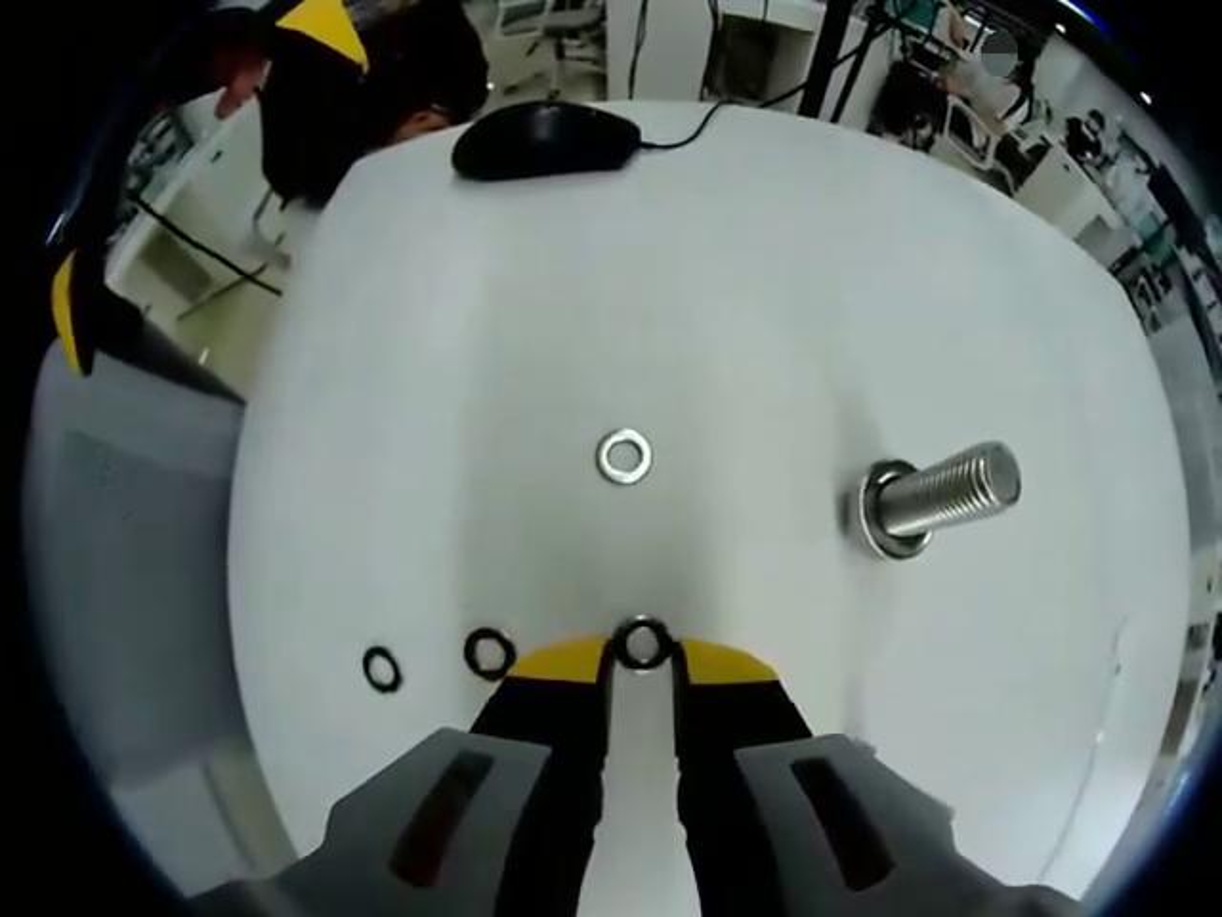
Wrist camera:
### Jaw opening for the round metal washer seen at (x=625, y=438)?
About 18 mm.

### Could you estimate how far the large bolt seen at (x=905, y=501) is from the camera?
99 mm, roughly.

### Depth to the round metal washer seen at (x=625, y=438), please.
Maybe 136 mm.

### If I drew a straight line from the large bolt seen at (x=905, y=501) to the black mouse seen at (x=531, y=138), how long would it be?
It's about 232 mm.

